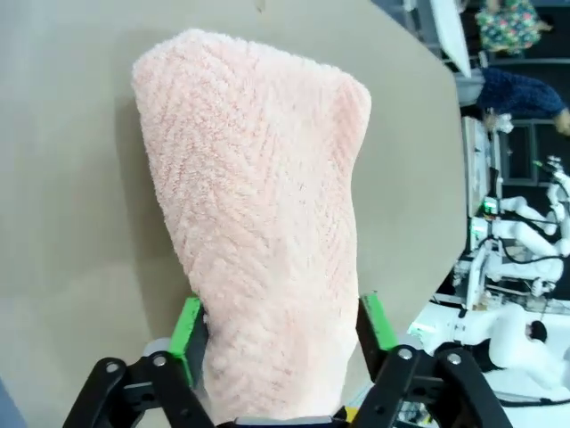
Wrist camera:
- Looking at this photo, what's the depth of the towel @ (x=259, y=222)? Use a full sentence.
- The range from the camera to the towel @ (x=259, y=222) is 143 millimeters.
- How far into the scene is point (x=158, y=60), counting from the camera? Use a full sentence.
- The estimated depth of point (x=158, y=60) from the camera is 131 millimeters.
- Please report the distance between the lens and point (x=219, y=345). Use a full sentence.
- The distance from the camera to point (x=219, y=345) is 142 millimeters.
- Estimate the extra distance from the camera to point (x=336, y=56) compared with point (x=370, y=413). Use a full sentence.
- Compared with point (x=370, y=413), point (x=336, y=56) is farther from the lens by 274 millimeters.
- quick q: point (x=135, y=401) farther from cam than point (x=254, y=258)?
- No.
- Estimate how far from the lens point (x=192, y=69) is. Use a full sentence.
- Point (x=192, y=69) lies at roughly 132 millimeters from the camera.
